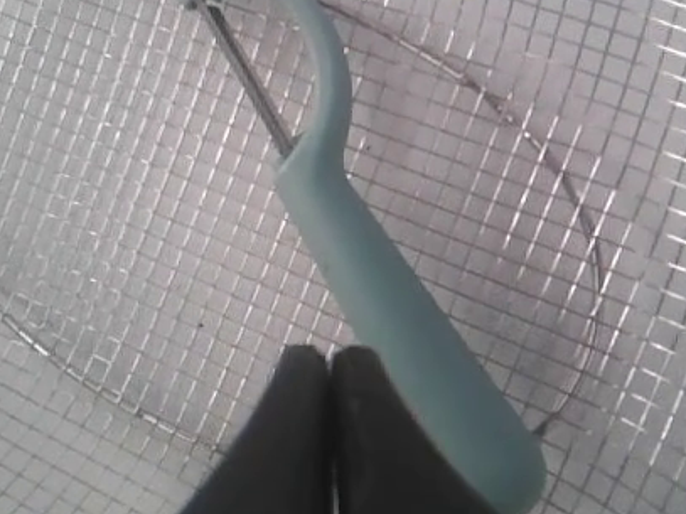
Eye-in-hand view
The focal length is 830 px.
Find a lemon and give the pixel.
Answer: No lemon in view.
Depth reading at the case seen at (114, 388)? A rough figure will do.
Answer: No case visible.
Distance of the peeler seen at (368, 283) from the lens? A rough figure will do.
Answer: 8 inches.
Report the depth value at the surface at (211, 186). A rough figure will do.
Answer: 9 inches.
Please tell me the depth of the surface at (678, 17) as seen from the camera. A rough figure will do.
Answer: 8 inches.
